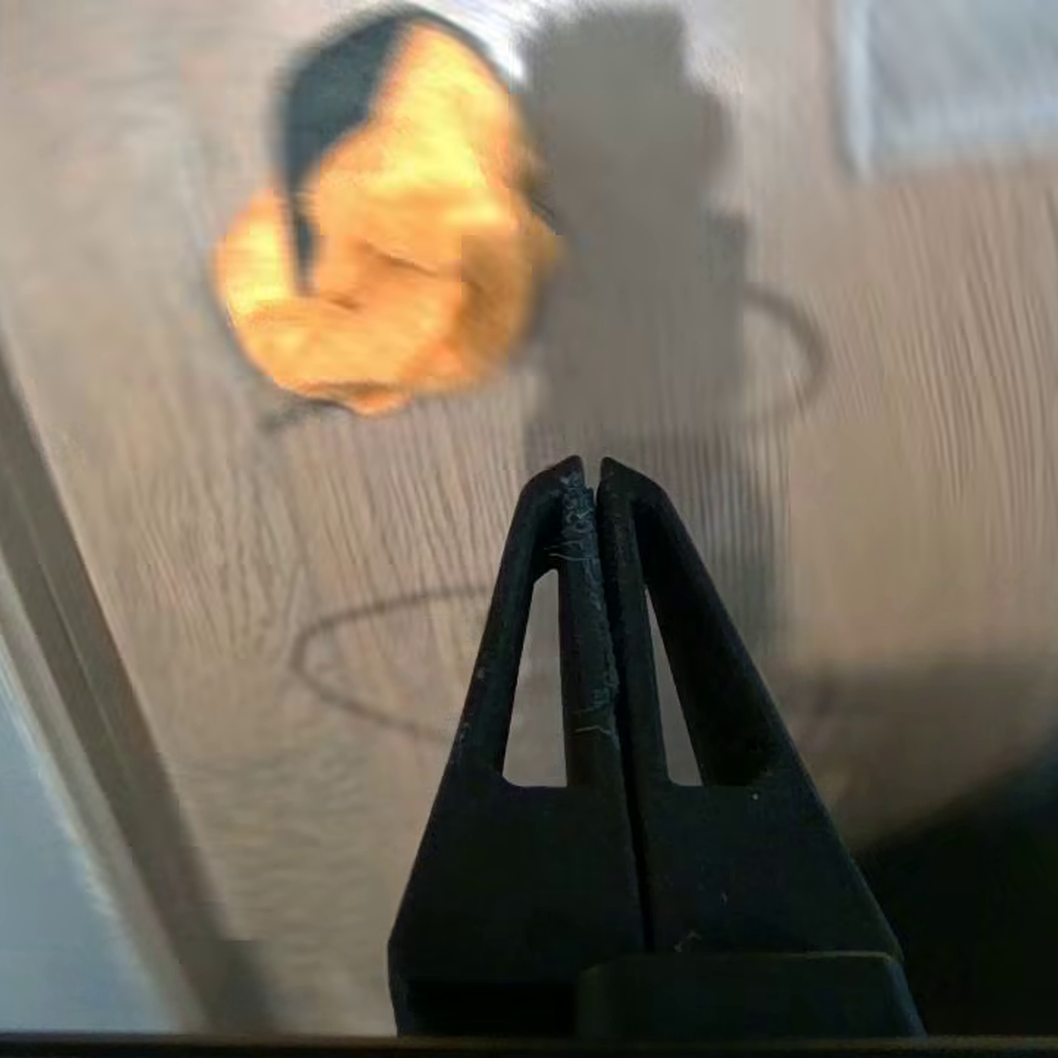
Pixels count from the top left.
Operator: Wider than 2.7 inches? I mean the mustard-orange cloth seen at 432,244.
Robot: yes
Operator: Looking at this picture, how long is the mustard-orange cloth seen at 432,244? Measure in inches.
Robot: approx. 6.2 inches
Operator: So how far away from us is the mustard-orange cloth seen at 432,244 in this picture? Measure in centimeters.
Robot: approx. 38.2 centimeters
